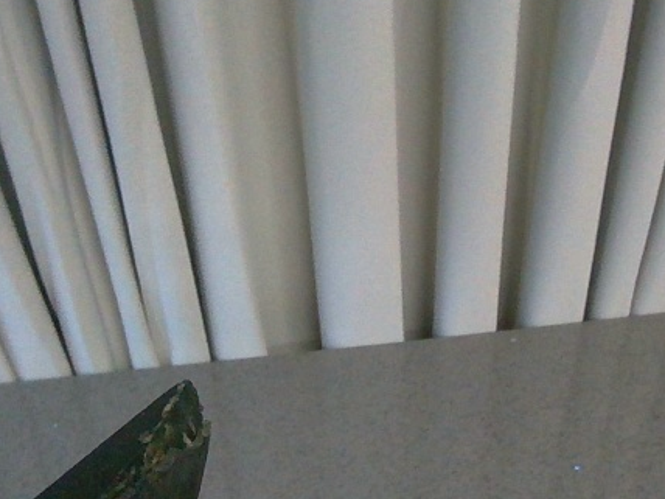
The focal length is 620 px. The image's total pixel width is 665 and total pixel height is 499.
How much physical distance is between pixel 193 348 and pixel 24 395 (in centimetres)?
16.7

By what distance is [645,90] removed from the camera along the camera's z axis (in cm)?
55.5

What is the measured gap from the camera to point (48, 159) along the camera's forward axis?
0.547 meters

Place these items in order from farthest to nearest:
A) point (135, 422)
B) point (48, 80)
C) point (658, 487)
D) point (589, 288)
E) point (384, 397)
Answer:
point (589, 288) > point (384, 397) > point (48, 80) > point (658, 487) > point (135, 422)

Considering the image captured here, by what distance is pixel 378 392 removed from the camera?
2.029ft

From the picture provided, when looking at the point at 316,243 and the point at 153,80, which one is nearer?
the point at 153,80

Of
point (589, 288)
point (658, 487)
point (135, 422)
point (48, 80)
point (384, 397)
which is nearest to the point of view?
point (135, 422)

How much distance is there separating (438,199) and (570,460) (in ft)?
0.922

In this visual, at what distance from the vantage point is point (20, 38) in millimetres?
510

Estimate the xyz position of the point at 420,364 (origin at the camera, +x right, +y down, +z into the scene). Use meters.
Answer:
(0.095, 0.123, 0.657)

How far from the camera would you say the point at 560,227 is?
621 millimetres

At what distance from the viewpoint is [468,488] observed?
0.500 meters

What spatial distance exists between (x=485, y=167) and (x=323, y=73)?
17.4 centimetres

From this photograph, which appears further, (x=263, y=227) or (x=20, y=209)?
(x=263, y=227)

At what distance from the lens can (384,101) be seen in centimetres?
55.1

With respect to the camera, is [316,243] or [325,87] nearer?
[325,87]

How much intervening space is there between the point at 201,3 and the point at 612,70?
0.357 m

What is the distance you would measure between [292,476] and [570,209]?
369 mm

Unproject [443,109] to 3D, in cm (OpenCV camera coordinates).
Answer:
(10.4, -13.0, 57.3)

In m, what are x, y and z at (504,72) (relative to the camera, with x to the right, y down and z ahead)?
(0.152, -0.157, 0.538)

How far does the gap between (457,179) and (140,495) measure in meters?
0.538

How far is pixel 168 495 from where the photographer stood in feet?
0.287

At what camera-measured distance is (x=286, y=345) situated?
2.304ft
